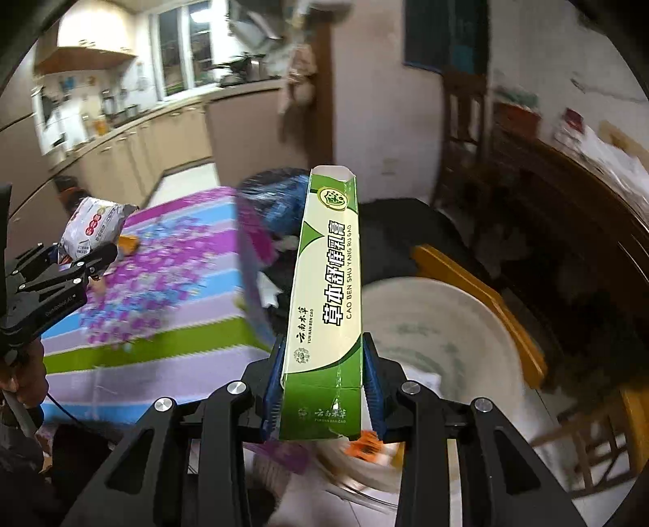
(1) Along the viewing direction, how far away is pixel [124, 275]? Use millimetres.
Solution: 385 mm.
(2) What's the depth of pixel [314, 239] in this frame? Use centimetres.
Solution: 13.6 cm.
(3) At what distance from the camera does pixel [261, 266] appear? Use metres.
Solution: 0.740 m.
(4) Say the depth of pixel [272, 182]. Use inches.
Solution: 44.2 in.
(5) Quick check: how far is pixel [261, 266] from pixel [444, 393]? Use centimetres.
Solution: 59.6 cm.
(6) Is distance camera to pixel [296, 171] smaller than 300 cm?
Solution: Yes.
